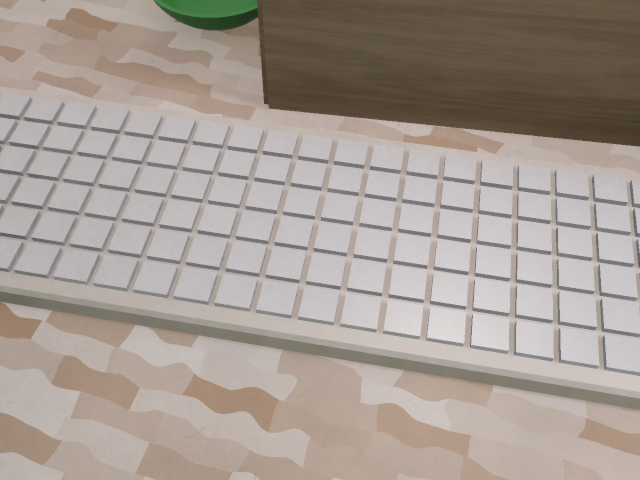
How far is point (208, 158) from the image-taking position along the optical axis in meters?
0.37

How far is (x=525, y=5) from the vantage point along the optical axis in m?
0.34

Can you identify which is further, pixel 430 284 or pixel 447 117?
pixel 447 117

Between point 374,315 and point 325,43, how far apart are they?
150 mm

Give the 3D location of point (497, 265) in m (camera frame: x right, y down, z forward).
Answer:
(0.083, 0.012, 0.330)

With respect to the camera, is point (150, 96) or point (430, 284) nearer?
point (430, 284)

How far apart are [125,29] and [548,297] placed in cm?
31.3

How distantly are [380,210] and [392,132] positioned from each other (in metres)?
0.07

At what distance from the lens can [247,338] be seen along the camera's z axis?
31.7 centimetres

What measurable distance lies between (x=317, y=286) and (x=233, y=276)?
1.53 inches

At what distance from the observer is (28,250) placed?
0.33m

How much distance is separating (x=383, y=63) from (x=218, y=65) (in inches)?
4.52

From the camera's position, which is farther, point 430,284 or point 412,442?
point 430,284

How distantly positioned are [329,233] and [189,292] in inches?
2.83

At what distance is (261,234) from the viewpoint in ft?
1.11

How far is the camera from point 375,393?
309 mm

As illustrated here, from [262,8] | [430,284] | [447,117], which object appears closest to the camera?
[430,284]

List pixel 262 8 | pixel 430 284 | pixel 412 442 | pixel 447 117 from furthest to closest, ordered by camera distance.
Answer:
pixel 447 117, pixel 262 8, pixel 430 284, pixel 412 442

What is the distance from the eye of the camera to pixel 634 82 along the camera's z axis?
366mm

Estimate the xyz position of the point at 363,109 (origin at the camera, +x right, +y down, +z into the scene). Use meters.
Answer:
(0.025, -0.075, 0.406)

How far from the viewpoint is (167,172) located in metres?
0.36

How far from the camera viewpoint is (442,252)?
33.4 cm

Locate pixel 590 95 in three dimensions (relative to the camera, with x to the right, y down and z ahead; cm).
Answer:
(14.4, -7.7, 37.6)
